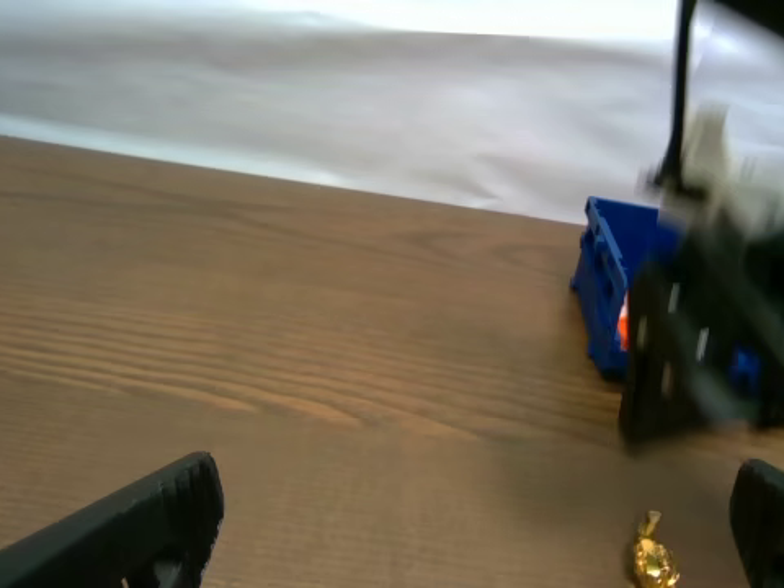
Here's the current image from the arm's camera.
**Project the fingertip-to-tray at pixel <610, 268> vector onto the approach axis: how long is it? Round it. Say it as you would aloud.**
Eleven inches

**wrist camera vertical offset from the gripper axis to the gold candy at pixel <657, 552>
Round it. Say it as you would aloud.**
Six inches down

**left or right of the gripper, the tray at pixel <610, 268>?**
Right

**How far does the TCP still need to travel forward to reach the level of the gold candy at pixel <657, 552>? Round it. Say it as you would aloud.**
Four inches

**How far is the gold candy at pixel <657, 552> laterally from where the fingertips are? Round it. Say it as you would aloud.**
Three inches to the right

